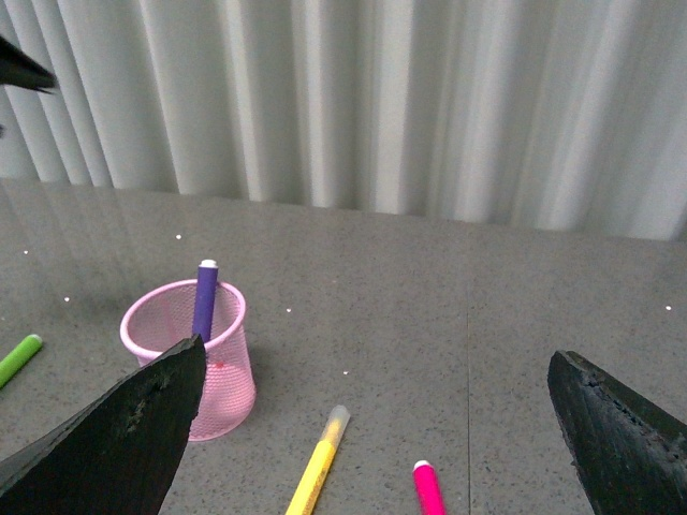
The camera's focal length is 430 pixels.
1. What's the range from the camera to pixel 134,380, in cm?
8.0 cm.
2. What's the range from the camera to pixel 417,270, in cm?
53.9 cm.
3. What's the range from the camera to pixel 501,455, in cm?
32.1 cm.
